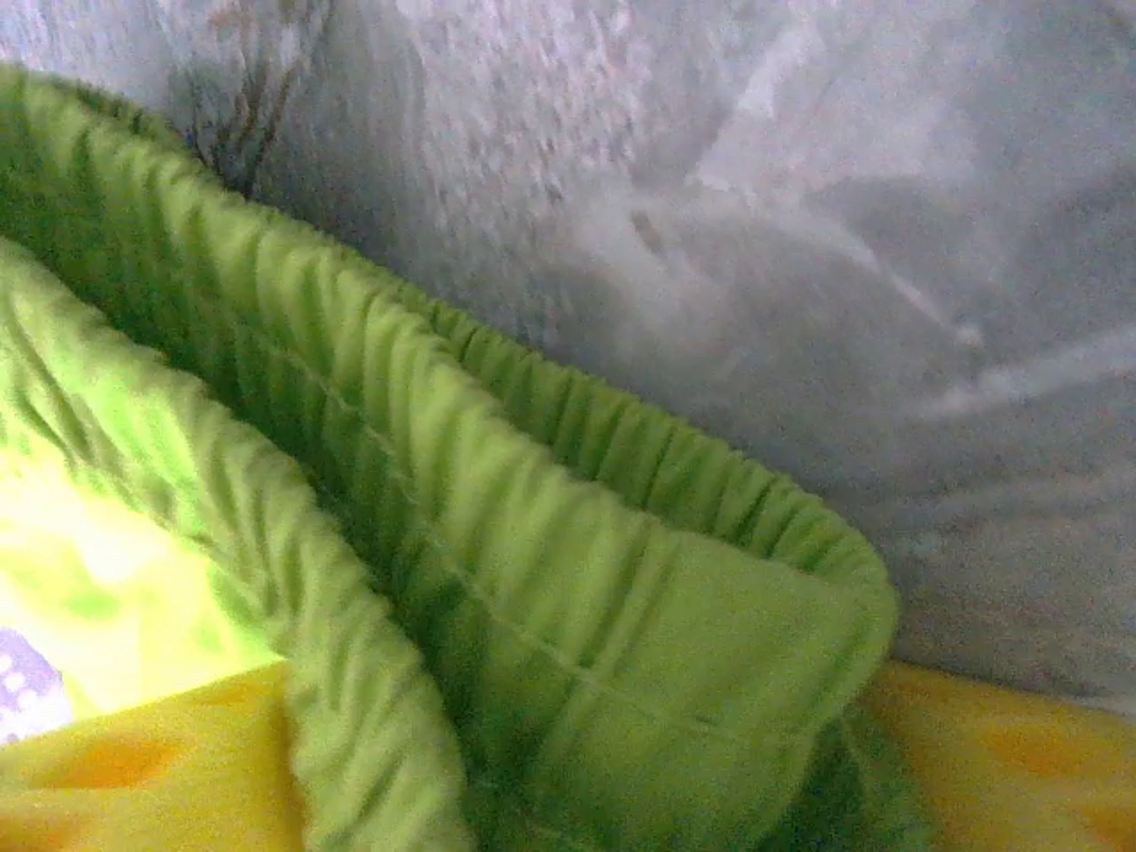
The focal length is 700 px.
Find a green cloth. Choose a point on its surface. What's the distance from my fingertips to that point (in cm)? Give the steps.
Where the fingertips would meet: pixel (578, 689), depth ≈ 9.3 cm
Green cloth: pixel (565, 629), depth ≈ 7.4 cm
Ahead = object depth - fingertip depth = 7.4 - 9.3 = -1.9 cm
Right of the fingertips ≈ -0.2 cm
Down from the fingertips ≈ -1.4 cm
Distance = √(ahead² + right² + down²) = √((-1.9)² + (-0.2)² + (-1.4)²) = 2.4 cm
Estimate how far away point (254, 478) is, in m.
0.083
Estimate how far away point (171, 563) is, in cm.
10.3
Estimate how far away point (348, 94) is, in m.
0.092
